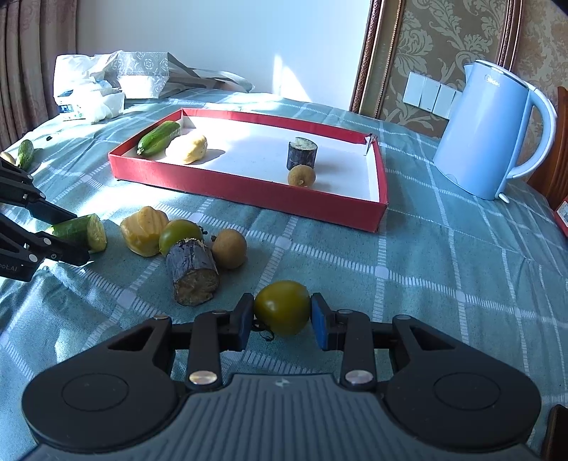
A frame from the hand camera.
Q: Suppose the green tomato at (282, 306) is moved to where the blue kettle now sits. Which way does it go in the image, left or right?
A: Right
Q: Which direction should the green tomato at (282, 306) be nudged, left or right, to bring it sideways toward the dark sugarcane chunk in the picture?
A: Left
Q: After rotating the frame by 180°, which direction from the dark sugarcane chunk, right or left, would you look to find the blue kettle?
A: Left
Q: Which side of the photo is the cucumber on, right or left?
A: Left
Q: Which way does the cucumber travel if it's shoved inward, toward the photo's middle, right or left?
A: Right
Q: Sorting objects by depth in ascending order, with depth measured from the camera, which comes first, the cucumber or the green tomato at (282, 306)?
A: The green tomato
